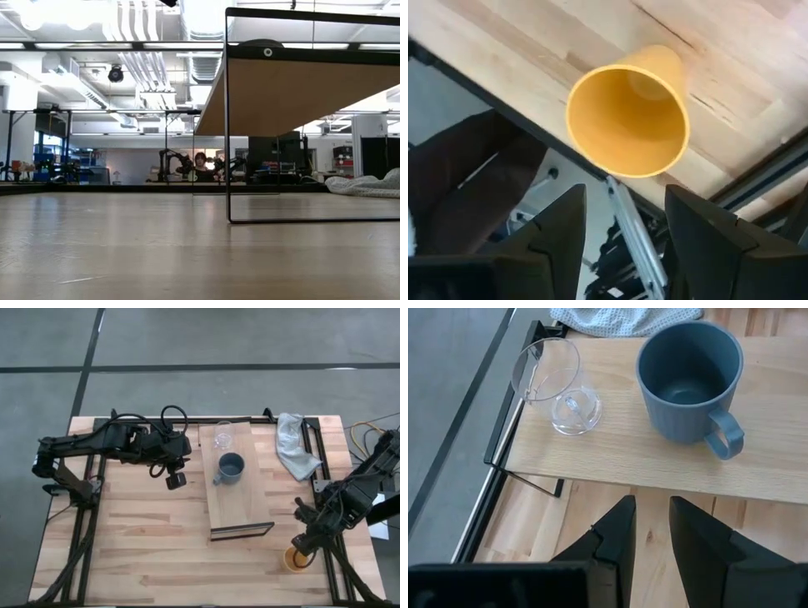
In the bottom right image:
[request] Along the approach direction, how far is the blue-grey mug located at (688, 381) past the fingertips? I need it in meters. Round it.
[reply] about 0.21 meters
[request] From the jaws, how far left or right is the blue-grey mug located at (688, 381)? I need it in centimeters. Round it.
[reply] 6 centimeters to the right
